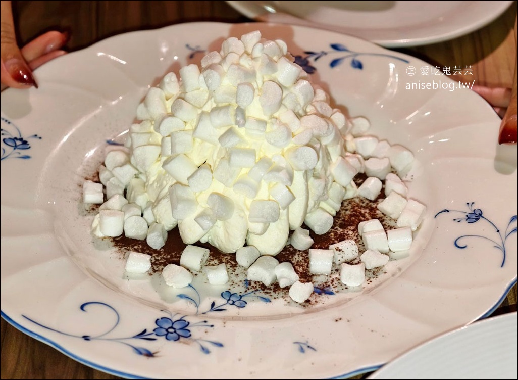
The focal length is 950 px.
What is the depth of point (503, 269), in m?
0.450
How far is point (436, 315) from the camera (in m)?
0.434
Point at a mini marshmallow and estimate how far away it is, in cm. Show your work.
Pixel: (179, 167)
Edges: (163, 162), (194, 172)
Size in the image = sqrt((194 - 163)**2 + (172 - 162)**2) = 33 px
Physical size ~ 1.6 cm
Depth = focal length * physical size / size in the image = 950 * 1.6 / 33 = 46.1 cm
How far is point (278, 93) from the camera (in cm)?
46.3
